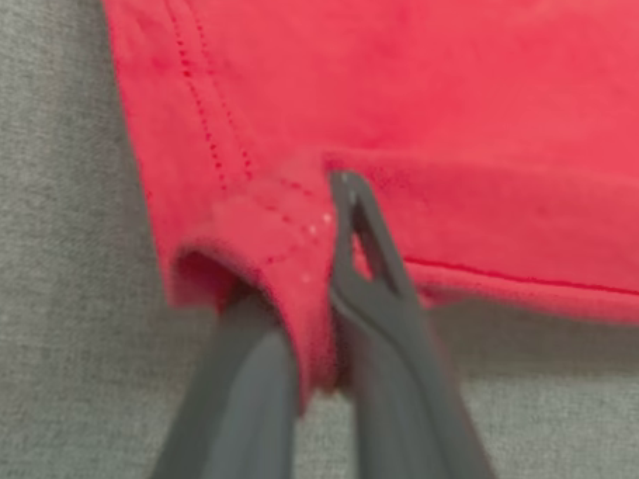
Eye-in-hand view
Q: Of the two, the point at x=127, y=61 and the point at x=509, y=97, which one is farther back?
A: point at x=509, y=97
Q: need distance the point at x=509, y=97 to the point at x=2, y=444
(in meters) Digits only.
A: 0.172
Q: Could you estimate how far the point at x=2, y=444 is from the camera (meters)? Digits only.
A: 0.132
